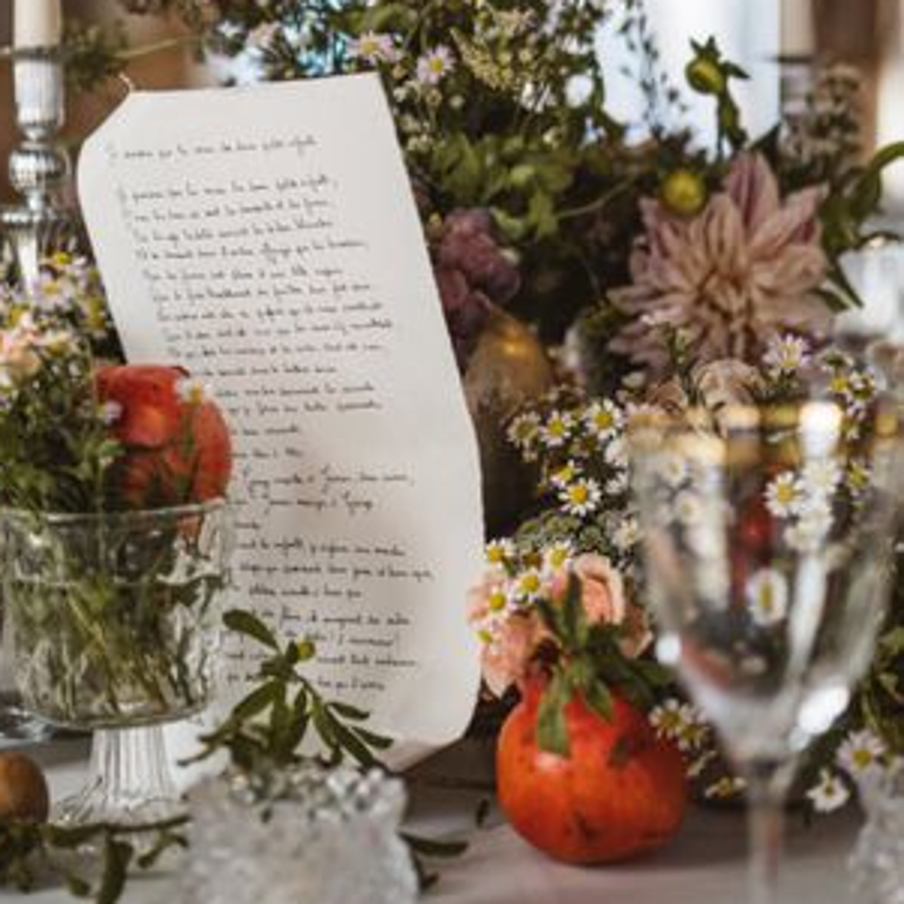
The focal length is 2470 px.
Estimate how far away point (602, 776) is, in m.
1.45
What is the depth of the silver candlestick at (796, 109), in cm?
206.6
